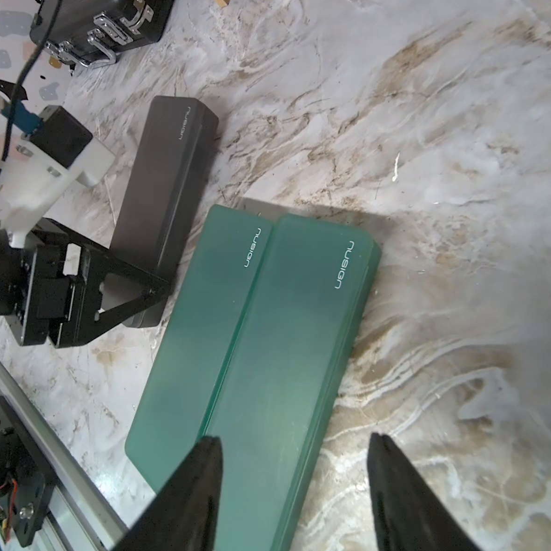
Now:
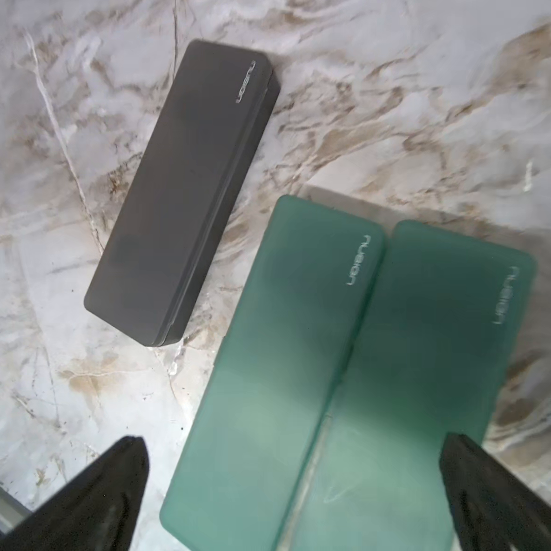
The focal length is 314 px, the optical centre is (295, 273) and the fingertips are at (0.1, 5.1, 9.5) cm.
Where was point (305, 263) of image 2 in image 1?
[220, 254]
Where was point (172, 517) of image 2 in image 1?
[131, 447]
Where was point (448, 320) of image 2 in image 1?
[306, 289]
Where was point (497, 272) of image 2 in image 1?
[341, 247]
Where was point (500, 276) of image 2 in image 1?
[343, 250]
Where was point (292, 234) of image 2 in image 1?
[214, 234]
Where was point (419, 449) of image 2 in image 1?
[280, 393]
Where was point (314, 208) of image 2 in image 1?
[230, 213]
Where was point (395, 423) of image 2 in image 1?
[266, 373]
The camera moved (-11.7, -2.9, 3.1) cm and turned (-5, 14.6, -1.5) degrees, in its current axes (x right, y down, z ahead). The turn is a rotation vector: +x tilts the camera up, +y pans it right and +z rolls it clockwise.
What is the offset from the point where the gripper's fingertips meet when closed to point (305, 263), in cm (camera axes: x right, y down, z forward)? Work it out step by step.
In image 1: (220, 254)
Lens distortion: small
Without the rotation = (220, 254) rotated by (5, -14.6, 1.5) degrees = (127, 219)
Parallax in x = 127 − 305 = -178 px
Pixels from centre = 127 − 295 = -168 px
Depth = (focal length × move right − pixels from centre × move ahead) / parallax = (314 × (-11.7) − (-168) × 3.1) / (-178) = (-3673.8 − (-520.8)) / (-178) = -3153 / (-178) = 17.7 cm
Right of the camera = (x − centre x) × depth / focal length = (305 − 295) × 17.7 / 314 = 0.6 cm
Down from the camera = (y − centre y) × depth / focal length = (263 − 273) × 17.7 / 314 = -0.6 cm
From the fingertips = (right, down, depth) − fingertips = (0.6, -0.6, 17.7) − (0.1, 5.1, 9.5) = (0.5, -5.7, 8.2) cm
If I closed now, would that point be between the fingertips? no
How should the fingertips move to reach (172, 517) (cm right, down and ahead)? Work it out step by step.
In image 1: (131, 447)
Lens distortion: small
Without the rotation = (131, 447) rotated by (5, -14.6, 1.5) degrees = (17, 436)
Parallax in x = 17 − 172 = -155 px
Pixels from centre = 17 − 295 = -278 px
Depth = (focal length × move right − pixels from centre × move ahead) / parallax = (314 × (-11.7) − (-278) × 3.1) / (-155) = (-3673.8 − (-861.8)) / (-155) = -2812 / (-155) = 18.1 cm
Right of the camera ≈ -7.1 cm
Down from the camera ≈ 13.2 cm
From the fingertips = (right, down, depth) − fingertips = (-7.1, 13.2, 18.1) − (0.1, 5.1, 9.5) = (-7.2, 8.1, 8.6) cm
If I closed now, would that point be between the fingertips? no
